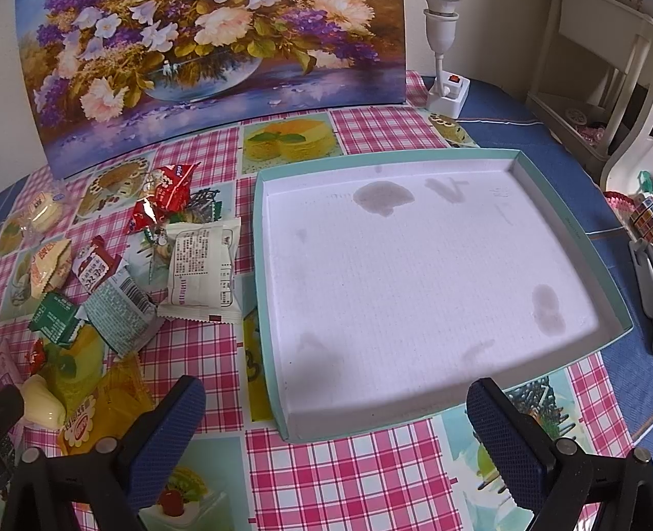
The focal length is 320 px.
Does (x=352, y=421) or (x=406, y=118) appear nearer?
(x=352, y=421)

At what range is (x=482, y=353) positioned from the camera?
20.1 centimetres

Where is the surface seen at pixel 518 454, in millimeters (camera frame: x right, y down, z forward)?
(51, 49, 61)

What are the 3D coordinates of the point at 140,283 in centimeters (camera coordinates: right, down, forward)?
(-17.2, 1.4, 25.5)

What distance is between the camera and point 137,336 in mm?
204

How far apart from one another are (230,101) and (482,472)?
488 millimetres

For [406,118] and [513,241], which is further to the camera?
[406,118]

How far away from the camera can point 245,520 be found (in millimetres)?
143

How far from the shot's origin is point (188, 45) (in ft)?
1.041

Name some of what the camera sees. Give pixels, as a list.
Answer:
- tray (272, 314)

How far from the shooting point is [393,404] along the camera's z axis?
0.186 meters

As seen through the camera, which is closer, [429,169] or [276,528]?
[276,528]

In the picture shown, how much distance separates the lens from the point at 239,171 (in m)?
0.334

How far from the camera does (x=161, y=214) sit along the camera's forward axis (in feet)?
0.902

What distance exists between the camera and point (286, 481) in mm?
161

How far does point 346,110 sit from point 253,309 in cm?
31.3

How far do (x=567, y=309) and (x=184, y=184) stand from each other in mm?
372

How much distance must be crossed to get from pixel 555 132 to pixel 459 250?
431 millimetres
